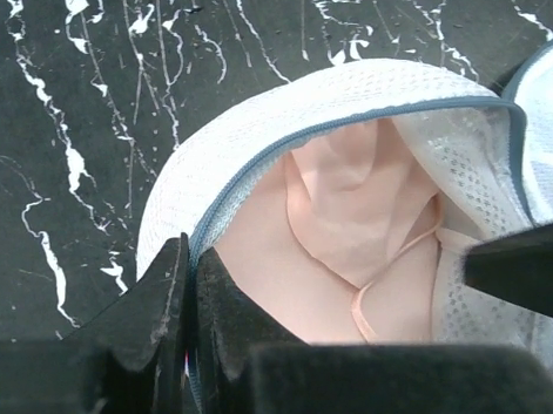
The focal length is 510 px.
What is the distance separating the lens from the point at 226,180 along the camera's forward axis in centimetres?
14.9

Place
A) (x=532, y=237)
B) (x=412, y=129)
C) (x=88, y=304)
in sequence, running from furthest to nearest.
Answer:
(x=88, y=304)
(x=412, y=129)
(x=532, y=237)

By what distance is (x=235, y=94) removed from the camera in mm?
304

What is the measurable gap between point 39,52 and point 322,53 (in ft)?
0.59

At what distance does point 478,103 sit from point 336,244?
78mm

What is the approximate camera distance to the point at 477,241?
0.23m

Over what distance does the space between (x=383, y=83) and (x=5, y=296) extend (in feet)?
0.86

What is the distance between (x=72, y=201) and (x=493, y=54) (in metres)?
0.26

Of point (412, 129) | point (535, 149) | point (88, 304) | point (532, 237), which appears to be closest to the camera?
point (532, 237)

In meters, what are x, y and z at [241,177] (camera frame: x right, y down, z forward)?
(-0.011, -0.009, 0.147)

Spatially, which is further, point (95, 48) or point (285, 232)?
point (95, 48)

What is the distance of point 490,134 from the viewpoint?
21.1 cm

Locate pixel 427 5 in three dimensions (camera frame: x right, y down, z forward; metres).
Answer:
(0.086, -0.116, 0.303)

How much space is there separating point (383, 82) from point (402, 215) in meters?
0.07

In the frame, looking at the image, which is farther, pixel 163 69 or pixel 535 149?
pixel 163 69

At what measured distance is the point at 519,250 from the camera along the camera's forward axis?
6.42 inches

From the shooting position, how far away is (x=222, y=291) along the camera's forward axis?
0.332 ft

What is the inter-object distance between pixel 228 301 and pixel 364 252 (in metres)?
0.14

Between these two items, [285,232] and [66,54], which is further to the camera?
[66,54]

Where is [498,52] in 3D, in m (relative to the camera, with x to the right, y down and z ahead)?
(0.122, -0.087, 0.301)

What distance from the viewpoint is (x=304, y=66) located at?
0.30 meters

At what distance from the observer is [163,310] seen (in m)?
0.09

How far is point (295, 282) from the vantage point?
0.22 m
